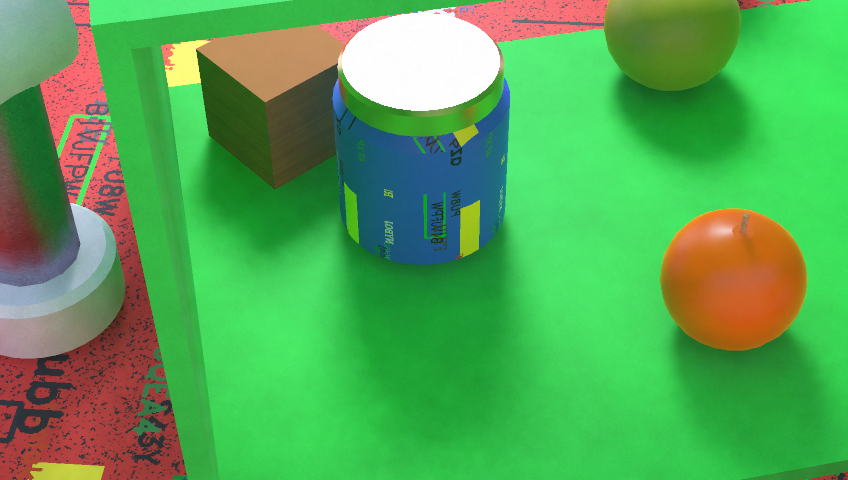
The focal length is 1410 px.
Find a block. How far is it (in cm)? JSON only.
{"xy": [272, 99], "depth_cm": 67.3}
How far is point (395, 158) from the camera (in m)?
0.620
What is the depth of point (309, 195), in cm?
70.8
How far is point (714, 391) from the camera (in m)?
0.617
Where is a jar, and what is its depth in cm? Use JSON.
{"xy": [421, 138], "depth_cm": 61.6}
